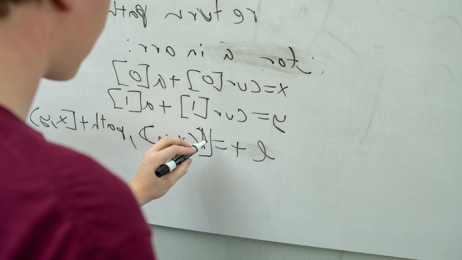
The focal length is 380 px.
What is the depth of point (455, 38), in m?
0.632
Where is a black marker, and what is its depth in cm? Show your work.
Pixel: (177, 160)
Endpoints: (155, 175), (206, 141)
Size in pixels = sqrt((206 - 155)^2 + (175 - 141)^2) = 61 px
True size ≈ 11.5 cm
Depth = focal length * true size / size in pixels = 380 * 11.5 / 61 = 71.6 cm
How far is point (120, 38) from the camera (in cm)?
71.8
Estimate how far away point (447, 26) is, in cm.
62.8
